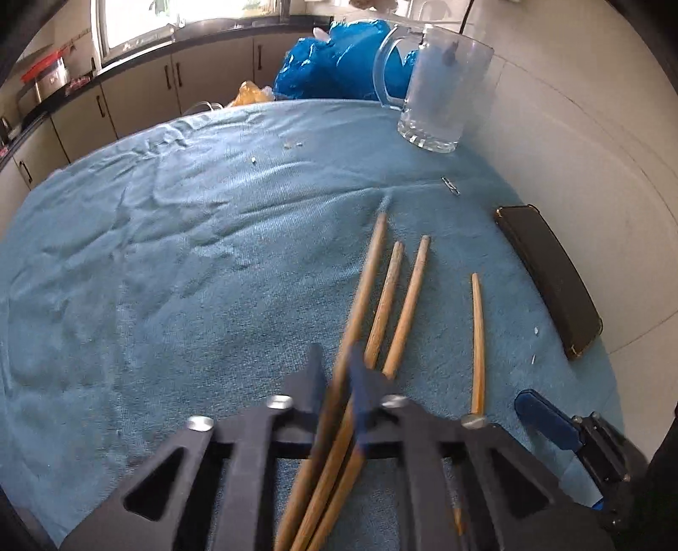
Would you say the spot at (x=416, y=338) or the spot at (x=482, y=428) is farther from the camera?
Answer: When the spot at (x=416, y=338) and the spot at (x=482, y=428) are compared by camera distance, the farther is the spot at (x=416, y=338).
What's the camera's distance to the spot at (x=463, y=168)? Give it in metres.
Answer: Seen from the camera, the spot at (x=463, y=168) lies at a depth of 0.251 m.
Where along the depth axis is the spot at (x=500, y=214), counting from the camera? Give it in metres.
Answer: The distance between the lens and the spot at (x=500, y=214) is 0.206 m.
If you stretched a string from the spot at (x=502, y=224) straight to the spot at (x=500, y=214), how long would it be? Give it in metres.
Answer: distance from the spot at (x=502, y=224) to the spot at (x=500, y=214) is roughly 0.011 m
